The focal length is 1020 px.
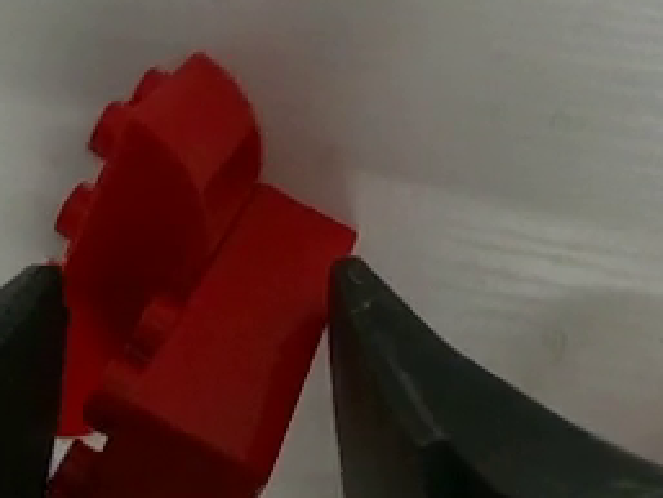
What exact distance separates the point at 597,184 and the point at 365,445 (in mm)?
69

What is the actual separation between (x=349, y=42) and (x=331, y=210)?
3.0cm

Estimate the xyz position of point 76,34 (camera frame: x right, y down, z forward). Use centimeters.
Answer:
(-4.4, -3.6, 16.8)

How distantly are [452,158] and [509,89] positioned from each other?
0.58 inches

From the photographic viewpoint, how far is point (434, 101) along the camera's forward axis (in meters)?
0.162

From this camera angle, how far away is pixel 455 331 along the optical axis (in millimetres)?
181

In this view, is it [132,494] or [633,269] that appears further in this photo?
[633,269]

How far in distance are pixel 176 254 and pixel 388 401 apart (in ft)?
0.205

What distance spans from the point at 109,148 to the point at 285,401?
0.045 metres

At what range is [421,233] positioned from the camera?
0.567ft

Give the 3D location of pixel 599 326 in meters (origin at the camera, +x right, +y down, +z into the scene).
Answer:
(0.044, 0.012, 0.175)

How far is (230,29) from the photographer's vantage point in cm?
16.3

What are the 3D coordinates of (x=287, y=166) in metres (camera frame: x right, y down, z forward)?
(-0.008, -0.014, 0.172)

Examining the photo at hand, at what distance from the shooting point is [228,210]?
6.22 inches

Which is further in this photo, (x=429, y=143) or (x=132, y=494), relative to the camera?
(x=429, y=143)

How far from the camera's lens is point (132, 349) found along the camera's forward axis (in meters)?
0.142

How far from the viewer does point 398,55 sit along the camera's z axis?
15.9cm

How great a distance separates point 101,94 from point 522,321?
0.081 meters

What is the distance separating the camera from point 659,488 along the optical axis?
7.1 centimetres

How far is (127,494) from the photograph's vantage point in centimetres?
13.7
